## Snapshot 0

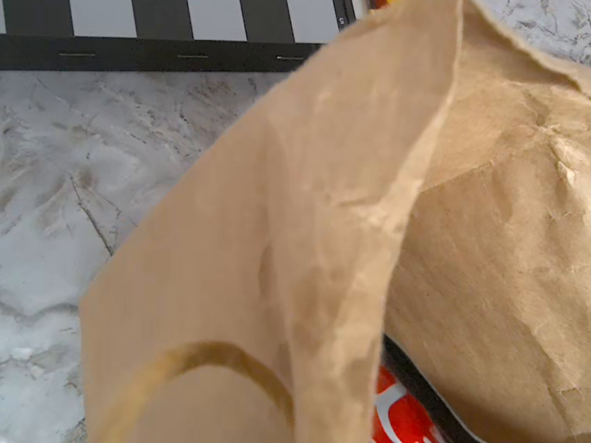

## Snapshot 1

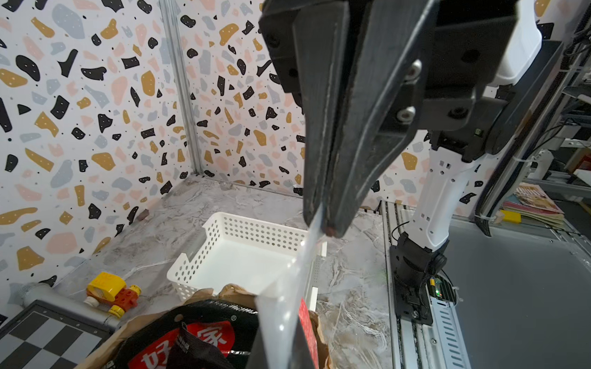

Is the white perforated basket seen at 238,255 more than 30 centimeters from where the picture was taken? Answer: Yes
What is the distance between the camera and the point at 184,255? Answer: 48.9 centimeters
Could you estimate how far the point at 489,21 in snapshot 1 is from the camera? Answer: 9.2 centimeters
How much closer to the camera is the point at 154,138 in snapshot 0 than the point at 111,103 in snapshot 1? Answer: 21.3 centimeters
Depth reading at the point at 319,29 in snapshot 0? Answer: 39.2 centimeters
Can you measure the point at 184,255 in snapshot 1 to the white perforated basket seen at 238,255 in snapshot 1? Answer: 14.7 centimeters
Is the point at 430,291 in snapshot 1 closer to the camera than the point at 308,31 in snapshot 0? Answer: No
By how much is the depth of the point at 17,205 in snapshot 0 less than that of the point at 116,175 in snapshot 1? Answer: 29.2 centimeters
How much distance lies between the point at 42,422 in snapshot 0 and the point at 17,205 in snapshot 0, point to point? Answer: 13.6 centimeters
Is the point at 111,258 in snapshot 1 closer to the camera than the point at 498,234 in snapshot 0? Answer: No
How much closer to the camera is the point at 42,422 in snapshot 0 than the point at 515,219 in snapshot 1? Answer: 50.6 centimeters
